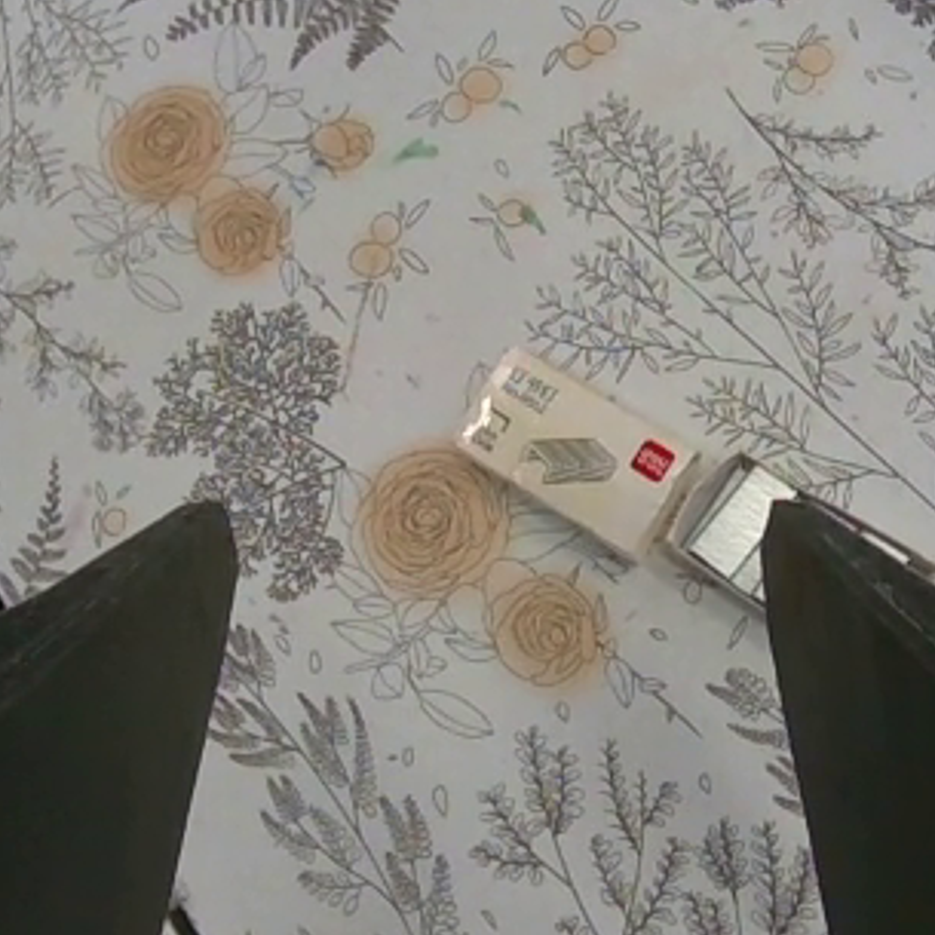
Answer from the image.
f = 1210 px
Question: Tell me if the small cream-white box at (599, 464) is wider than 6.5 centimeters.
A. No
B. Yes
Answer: A. No

